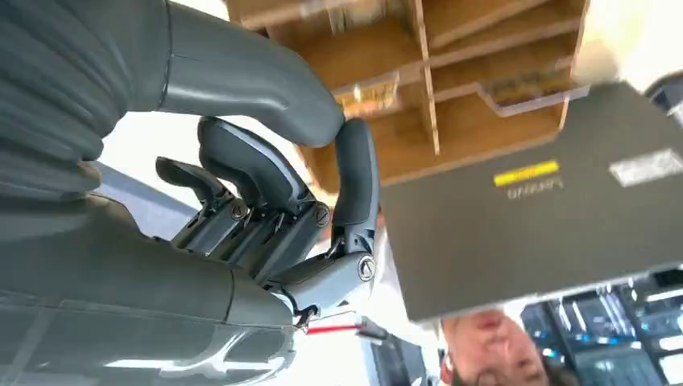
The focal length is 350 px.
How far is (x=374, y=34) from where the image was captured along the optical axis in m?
0.24

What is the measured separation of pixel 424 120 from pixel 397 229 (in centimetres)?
17.4

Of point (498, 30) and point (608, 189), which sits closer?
point (498, 30)

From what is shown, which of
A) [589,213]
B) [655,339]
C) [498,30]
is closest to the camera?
[498,30]

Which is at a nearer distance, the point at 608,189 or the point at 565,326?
the point at 608,189

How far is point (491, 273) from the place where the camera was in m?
0.36

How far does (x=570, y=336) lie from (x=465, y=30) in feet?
17.54

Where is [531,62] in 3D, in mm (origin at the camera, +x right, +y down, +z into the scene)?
(130, -92, 237)

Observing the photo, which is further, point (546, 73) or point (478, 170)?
point (478, 170)

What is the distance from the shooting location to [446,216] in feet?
1.36

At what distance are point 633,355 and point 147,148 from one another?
5.50 meters

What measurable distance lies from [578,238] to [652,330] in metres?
5.29

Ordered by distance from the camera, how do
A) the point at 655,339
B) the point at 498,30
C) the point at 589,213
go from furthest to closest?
the point at 655,339 → the point at 589,213 → the point at 498,30

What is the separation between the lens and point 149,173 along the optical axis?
452mm

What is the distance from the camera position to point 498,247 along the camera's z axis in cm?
37.6

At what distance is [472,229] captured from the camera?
0.40m

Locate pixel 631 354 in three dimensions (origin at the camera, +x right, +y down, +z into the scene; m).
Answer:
(3.406, 1.868, 4.057)

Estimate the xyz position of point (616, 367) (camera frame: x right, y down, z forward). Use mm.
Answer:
(3221, 2025, 4048)

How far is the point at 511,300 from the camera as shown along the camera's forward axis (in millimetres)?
342

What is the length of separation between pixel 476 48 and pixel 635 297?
557.5cm

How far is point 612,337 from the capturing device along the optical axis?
4.20 meters

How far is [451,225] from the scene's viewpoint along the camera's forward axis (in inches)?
16.00

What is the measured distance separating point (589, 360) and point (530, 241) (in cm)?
511.2
